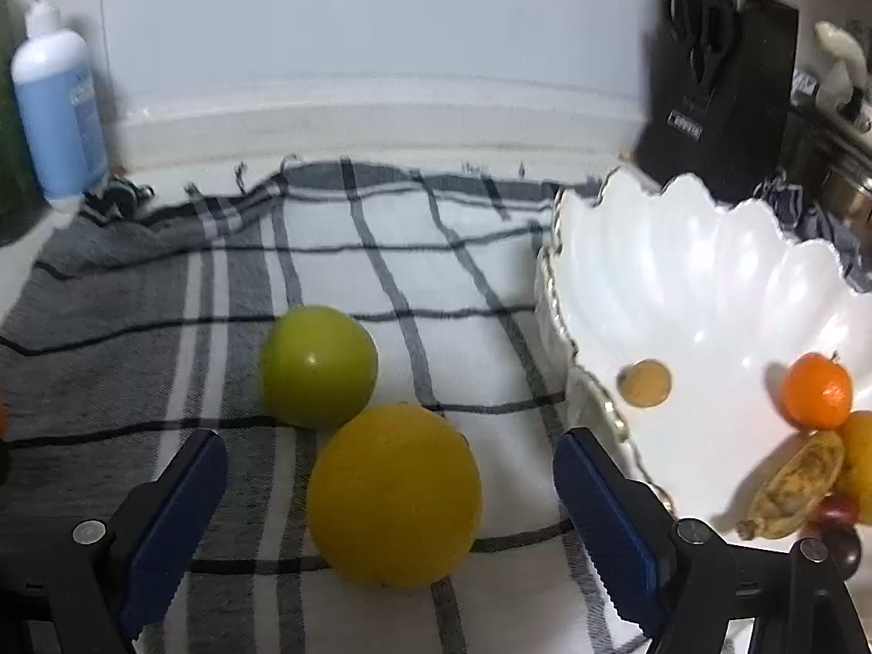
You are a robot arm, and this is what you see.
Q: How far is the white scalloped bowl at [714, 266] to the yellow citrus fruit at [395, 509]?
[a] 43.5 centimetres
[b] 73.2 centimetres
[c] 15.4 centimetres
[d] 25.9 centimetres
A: [d]
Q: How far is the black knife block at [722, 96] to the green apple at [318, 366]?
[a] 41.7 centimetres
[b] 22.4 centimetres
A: [a]
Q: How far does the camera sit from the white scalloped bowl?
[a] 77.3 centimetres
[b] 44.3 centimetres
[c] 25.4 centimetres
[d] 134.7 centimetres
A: [c]
